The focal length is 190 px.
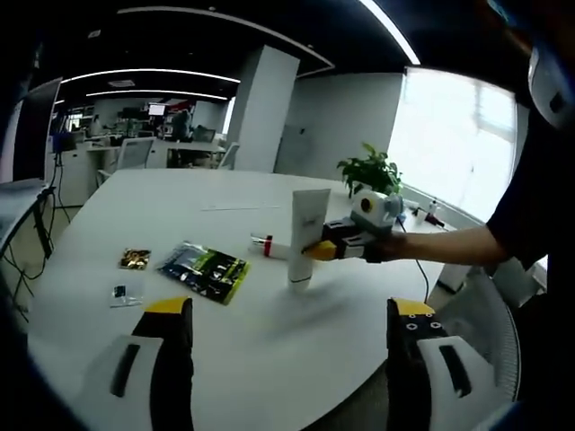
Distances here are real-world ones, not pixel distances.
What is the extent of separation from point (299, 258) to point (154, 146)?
2321 millimetres

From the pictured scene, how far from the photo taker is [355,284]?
0.377 metres

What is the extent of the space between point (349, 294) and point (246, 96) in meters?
3.110

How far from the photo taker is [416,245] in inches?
11.76

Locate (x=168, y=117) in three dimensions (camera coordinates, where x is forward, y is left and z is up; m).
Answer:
(3.607, 3.125, 2.507)

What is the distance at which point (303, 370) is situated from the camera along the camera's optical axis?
7.19 inches

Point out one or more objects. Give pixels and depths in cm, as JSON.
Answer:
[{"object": "counter", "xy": [269, 342], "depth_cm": 21.6}]

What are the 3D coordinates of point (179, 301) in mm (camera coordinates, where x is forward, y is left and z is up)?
(90, 66, -50)

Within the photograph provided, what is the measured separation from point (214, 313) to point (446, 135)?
272.0 cm

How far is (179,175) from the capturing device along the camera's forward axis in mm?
822

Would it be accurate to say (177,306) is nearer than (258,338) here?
Yes

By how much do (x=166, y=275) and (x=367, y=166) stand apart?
3.398 feet

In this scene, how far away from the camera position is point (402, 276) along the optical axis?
0.437m

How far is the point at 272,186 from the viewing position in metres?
0.988

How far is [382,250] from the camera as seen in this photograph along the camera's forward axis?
31.2 cm

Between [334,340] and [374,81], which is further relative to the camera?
[374,81]

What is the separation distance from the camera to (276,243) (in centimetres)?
39.7

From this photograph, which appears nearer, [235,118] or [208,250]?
[208,250]
